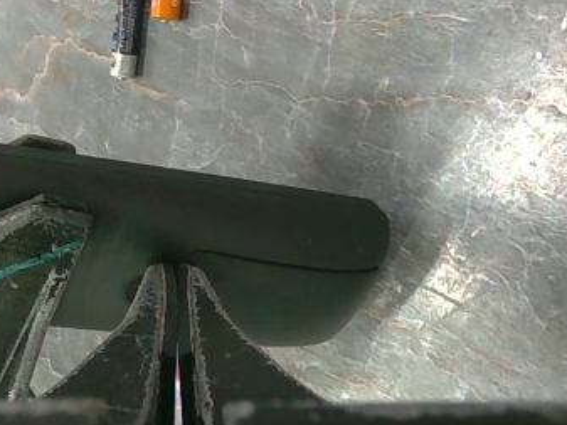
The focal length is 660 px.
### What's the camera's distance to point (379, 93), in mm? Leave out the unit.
187

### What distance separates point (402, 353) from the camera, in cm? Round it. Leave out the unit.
19

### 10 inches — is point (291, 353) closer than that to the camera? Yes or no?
Yes.

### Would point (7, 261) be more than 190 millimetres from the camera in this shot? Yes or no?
No.

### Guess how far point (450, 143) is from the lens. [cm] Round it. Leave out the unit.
18

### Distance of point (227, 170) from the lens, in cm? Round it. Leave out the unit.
23

